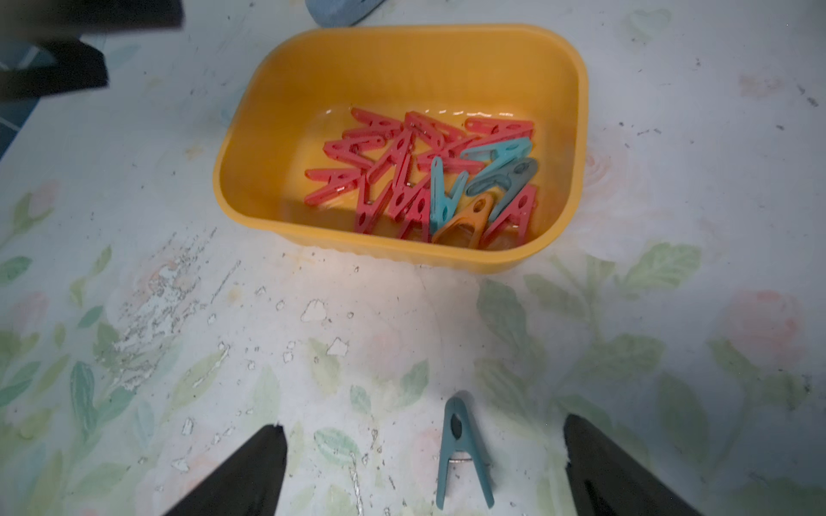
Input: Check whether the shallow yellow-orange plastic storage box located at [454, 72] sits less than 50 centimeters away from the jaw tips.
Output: Yes.
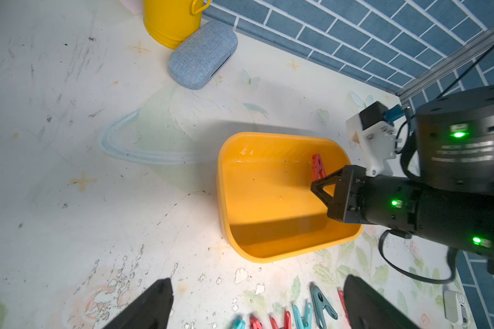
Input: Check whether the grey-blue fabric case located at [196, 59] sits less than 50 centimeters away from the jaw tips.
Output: Yes.
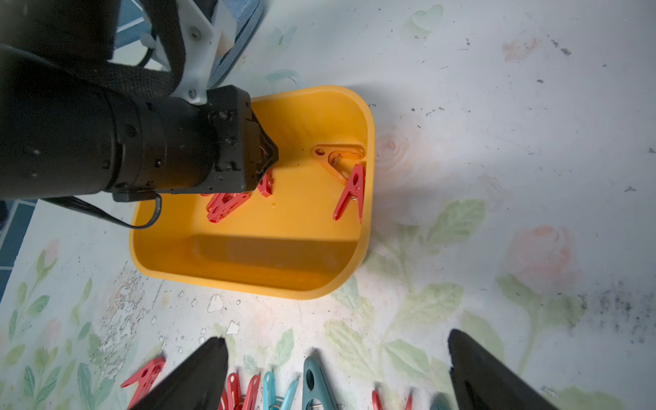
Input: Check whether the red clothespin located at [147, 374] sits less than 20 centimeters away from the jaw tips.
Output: No.
